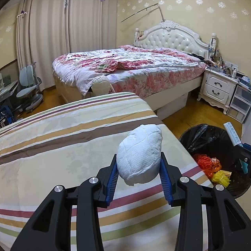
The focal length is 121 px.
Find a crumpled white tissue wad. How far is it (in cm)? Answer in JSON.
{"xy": [139, 155], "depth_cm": 9.9}
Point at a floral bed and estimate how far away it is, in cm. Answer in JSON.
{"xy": [129, 69], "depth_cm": 69.9}
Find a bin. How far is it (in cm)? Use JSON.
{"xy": [202, 137], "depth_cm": 37.2}
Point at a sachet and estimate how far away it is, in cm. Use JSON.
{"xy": [232, 134], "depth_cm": 15.8}
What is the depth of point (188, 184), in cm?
6.9
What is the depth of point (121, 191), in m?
0.151
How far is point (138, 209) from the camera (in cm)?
13.1
